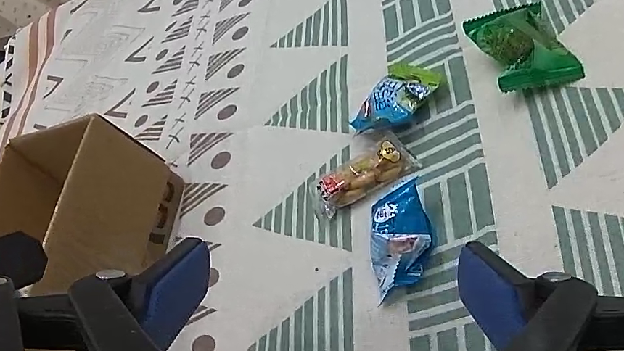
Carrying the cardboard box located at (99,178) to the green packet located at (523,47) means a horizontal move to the right in the frame.
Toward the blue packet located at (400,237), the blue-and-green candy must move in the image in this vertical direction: down.
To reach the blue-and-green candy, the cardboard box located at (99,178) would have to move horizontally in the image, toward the right.
